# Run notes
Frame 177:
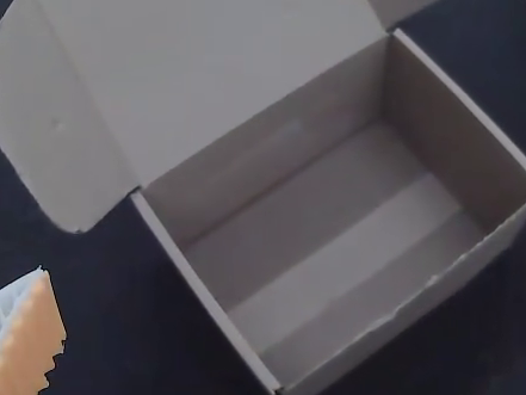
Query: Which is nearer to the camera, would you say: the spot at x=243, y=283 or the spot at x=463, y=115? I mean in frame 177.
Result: The spot at x=463, y=115
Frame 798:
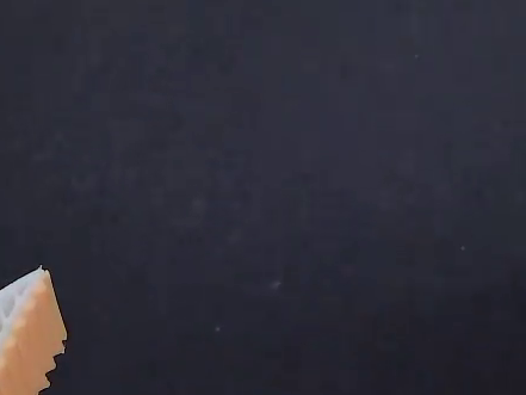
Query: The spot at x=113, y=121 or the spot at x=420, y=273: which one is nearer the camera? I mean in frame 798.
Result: The spot at x=420, y=273
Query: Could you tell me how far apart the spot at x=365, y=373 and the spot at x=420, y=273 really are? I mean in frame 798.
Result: 57 millimeters
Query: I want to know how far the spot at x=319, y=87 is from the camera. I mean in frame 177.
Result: 366 millimeters
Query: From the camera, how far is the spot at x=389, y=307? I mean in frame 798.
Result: 313 millimeters
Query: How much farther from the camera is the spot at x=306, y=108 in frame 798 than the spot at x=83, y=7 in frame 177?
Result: 52 millimeters
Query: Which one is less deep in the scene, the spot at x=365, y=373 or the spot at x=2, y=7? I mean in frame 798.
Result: The spot at x=365, y=373
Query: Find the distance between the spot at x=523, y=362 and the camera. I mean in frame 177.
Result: 359 millimeters
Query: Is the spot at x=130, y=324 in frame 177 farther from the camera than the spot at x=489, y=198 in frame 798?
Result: Yes
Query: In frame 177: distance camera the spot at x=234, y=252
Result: 408 millimeters
